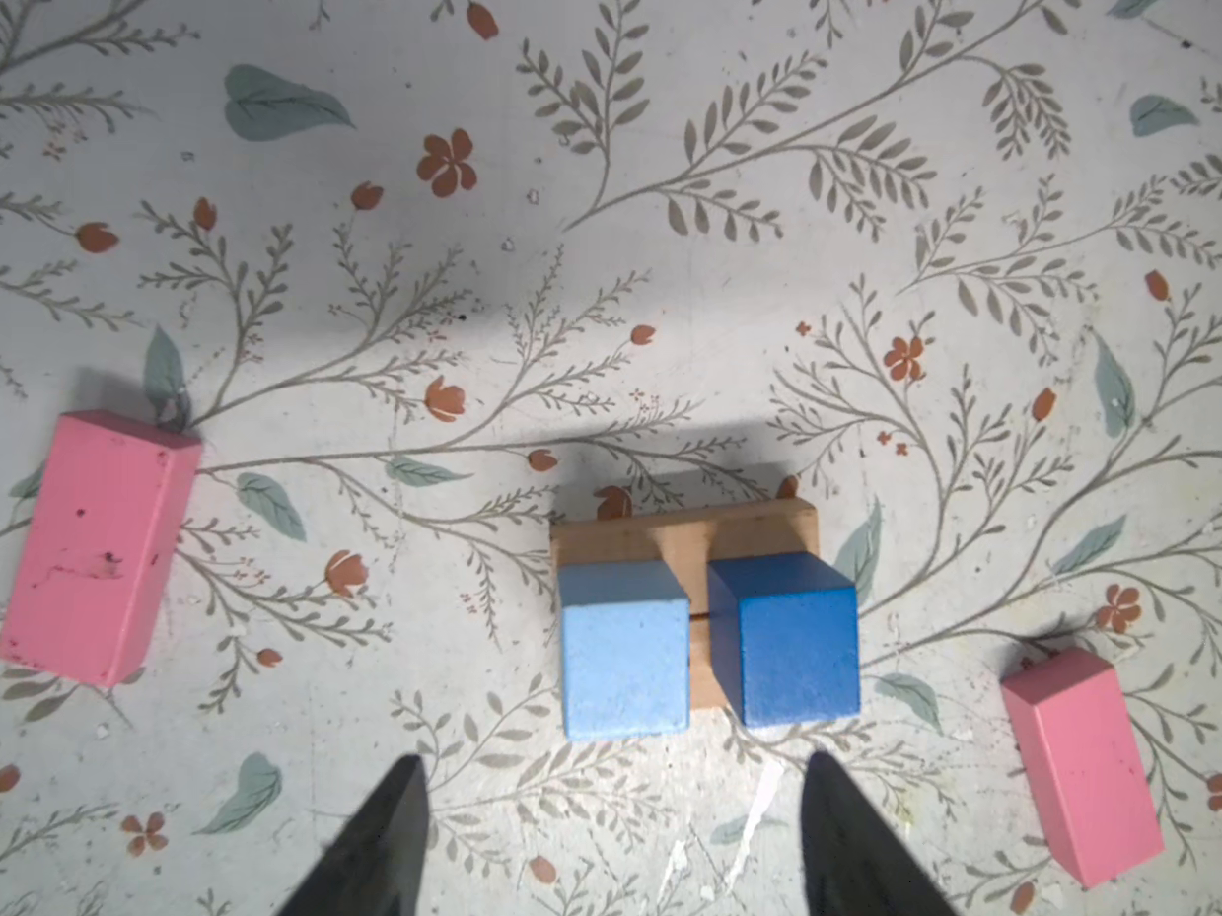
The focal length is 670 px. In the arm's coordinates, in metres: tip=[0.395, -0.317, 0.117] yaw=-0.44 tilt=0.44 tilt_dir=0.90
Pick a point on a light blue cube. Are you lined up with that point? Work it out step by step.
Light blue cube: pixel (623, 647)
Going straight down, the gripper lands at: (578, 643)
Offset right in the picture ≈ 0.011 m
Offset up in the picture ≈ -0.002 m
Picture right, in the arm's axes = (cos(yaw), sin(yaw)) = (cos(-0.44), sin(-0.44)) = (0.905, -0.426)
Picture up, in the arm's axes = (-sin(yaw), cos(yaw)) = (0.426, 0.905)
Move = offset right · picture right + offset up · picture up = 0.011 · (0.905, -0.426) + (-0.002) · (0.426, 0.905) = (0.009, -0.006) m
Target = tip + move = (0.395, -0.317) + (0.009, -0.006) = (0.404, -0.323) m
Length of the move = √(0.009² + (-0.006)²) = 0.011 m
Lined up (within 0.02 m)? 0.011 < 0.02, so yes
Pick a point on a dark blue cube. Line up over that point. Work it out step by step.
Dark blue cube: pixel (788, 642)
Going straight down, the gripper lands at: (578, 643)
Offset right in the picture ≈ 0.050 m
Offset up in the picture ≈ -0.002 m
Picture right, in the arm's axes = (cos(yaw), sin(yaw)) = (cos(-0.44), sin(-0.44)) = (0.905, -0.426)
Picture up, in the arm's axes = (-sin(yaw), cos(yaw)) = (0.426, 0.905)
Move = offset right · picture right + offset up · picture up = 0.050 · (0.905, -0.426) + (-0.002) · (0.426, 0.905) = (0.044, -0.023) m
Target = tip + move = (0.395, -0.317) + (0.044, -0.023) = (0.439, -0.340) m
Length of the move = √(0.044² + (-0.023)²) = 0.050 m
Already lined up (within 0.02 m)? 0.050 ≥ 0.02, so no
